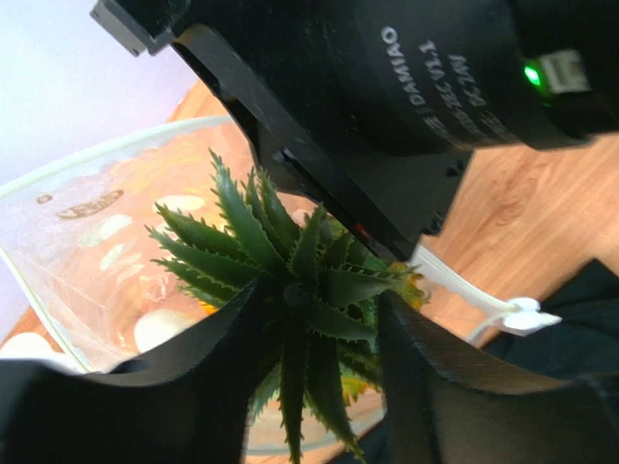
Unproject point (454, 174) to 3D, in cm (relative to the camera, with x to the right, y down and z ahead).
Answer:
(4.0, -1.6, 11.5)

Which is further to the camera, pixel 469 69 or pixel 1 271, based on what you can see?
pixel 1 271

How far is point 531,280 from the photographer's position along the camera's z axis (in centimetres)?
32.0

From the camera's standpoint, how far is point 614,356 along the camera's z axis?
0.906 ft

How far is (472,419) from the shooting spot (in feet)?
0.18

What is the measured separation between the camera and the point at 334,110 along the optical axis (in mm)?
83

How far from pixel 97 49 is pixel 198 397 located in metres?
0.40

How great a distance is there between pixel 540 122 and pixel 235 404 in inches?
3.49

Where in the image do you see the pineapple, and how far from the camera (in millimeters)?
[291,260], 135 millimeters

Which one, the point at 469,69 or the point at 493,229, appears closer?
the point at 469,69

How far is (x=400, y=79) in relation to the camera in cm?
7.0

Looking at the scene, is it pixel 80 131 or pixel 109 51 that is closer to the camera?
pixel 109 51

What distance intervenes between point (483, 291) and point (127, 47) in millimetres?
322

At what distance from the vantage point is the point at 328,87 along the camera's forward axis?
0.08 m

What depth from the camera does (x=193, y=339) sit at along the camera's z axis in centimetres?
9.2

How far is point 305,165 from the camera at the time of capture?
9.2cm

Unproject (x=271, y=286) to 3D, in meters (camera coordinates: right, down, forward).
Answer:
(-0.012, 0.018, 0.137)

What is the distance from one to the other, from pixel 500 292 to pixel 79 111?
1.357 ft
